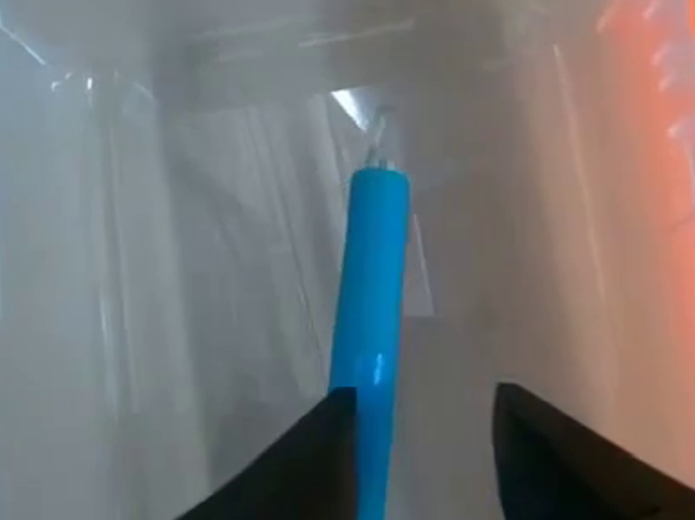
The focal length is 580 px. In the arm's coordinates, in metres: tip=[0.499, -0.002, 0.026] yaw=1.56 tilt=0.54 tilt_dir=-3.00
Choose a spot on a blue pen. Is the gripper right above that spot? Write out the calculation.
Blue pen: pixel (373, 274)
Going straight down, the gripper lands at: (423, 407)
Offset right in the picture ~ -0.009 m
Offset up in the picture ~ 0.027 m
Picture right, in the arm's axes = (cos(yaw), sin(yaw)) = (cos(1.56), sin(1.56)) = (0.011, 1.000)
Picture up, in the arm's axes = (-sin(yaw), cos(yaw)) = (-1.000, 0.011)
Move = offset right * picture right + offset up * picture up = -0.009 * (0.011, 1.000) + 0.027 * (-1.000, 0.011) = (-0.027, -0.009) m
Target = tip + move = (0.499, -0.002) + (-0.027, -0.009) = (0.472, -0.011) m
Distance to move = sqrt((-0.027)**2 + (-0.009)**2) = 0.028 m
Lined up (within 0.02 m)? 0.028 >= 0.02, so no
